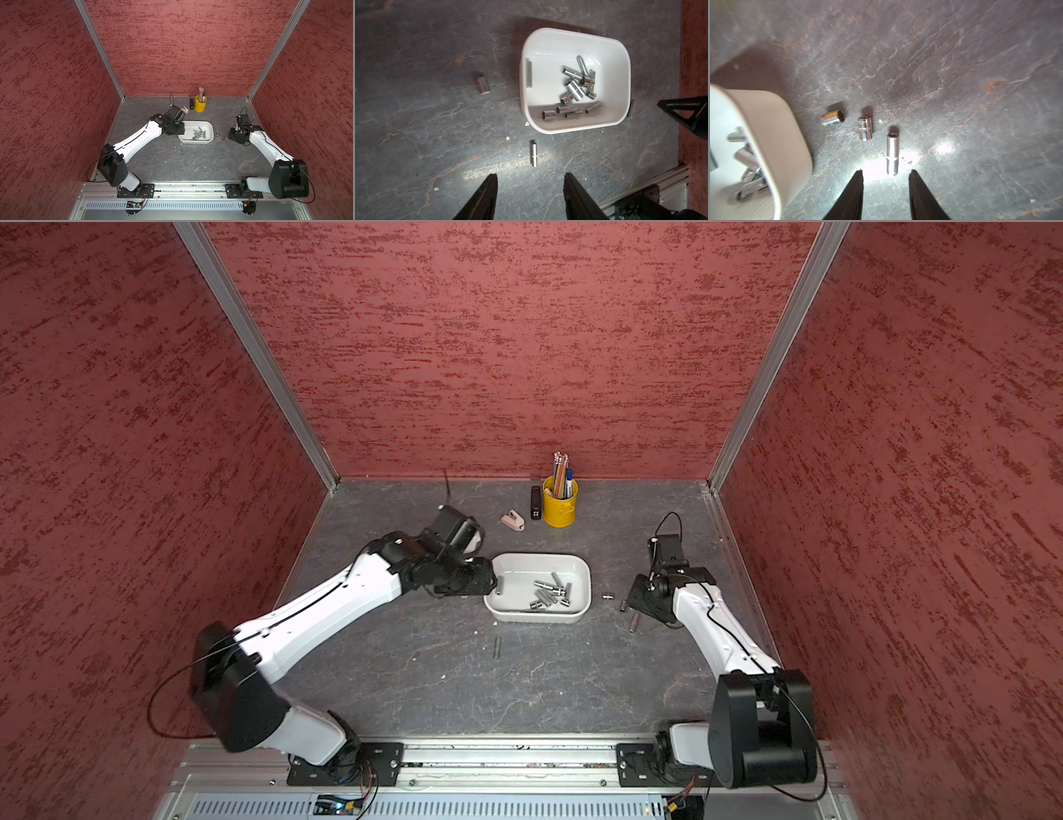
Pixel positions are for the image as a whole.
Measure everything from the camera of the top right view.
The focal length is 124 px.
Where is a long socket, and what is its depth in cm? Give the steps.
Position in the image: (892, 154)
Edges: (892, 174), (893, 133)
Span in pixels = sqrt((893 - 892)^2 + (174 - 133)^2) = 41 px
Actual span: about 4.9 cm
Distance from the camera = focal length * actual span / span in pixels = 124 * 4.9 / 41 = 14.8 cm
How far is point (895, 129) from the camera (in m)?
0.159
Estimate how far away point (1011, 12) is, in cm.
12.0
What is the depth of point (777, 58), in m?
0.173
